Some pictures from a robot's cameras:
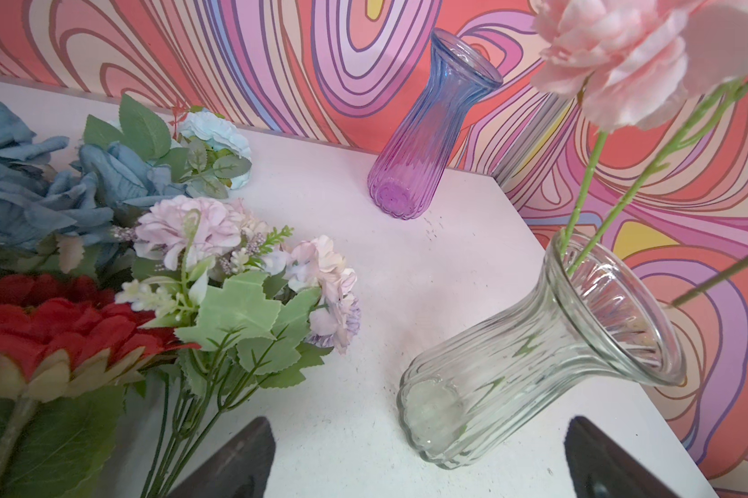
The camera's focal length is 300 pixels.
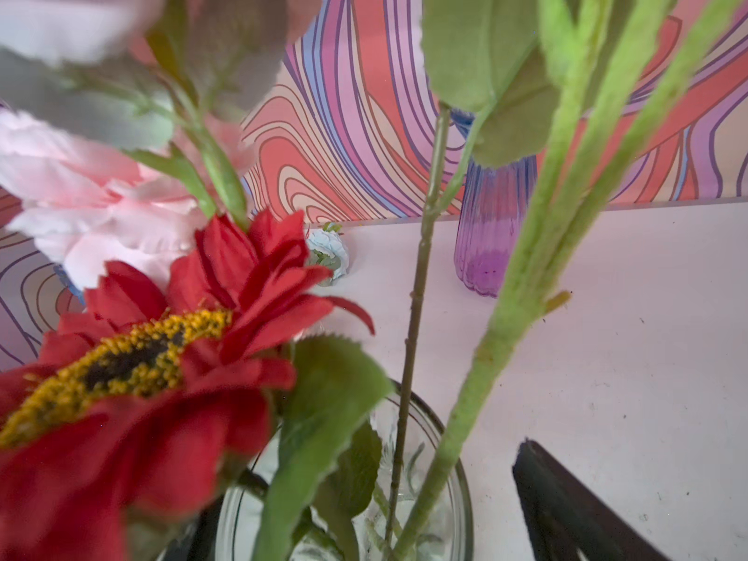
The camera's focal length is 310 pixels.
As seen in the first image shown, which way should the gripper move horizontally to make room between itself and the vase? Left.
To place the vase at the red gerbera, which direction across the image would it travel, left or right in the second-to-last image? Left.
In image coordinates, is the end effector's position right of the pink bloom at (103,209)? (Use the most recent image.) Yes.
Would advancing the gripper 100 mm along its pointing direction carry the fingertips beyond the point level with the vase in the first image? Yes.
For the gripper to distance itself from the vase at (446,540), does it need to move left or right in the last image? Left.
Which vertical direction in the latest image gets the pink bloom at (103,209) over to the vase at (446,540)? Down.
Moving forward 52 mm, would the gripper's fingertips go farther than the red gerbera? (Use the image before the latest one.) Yes.
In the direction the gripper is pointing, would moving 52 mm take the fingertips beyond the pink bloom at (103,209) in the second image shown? Yes.
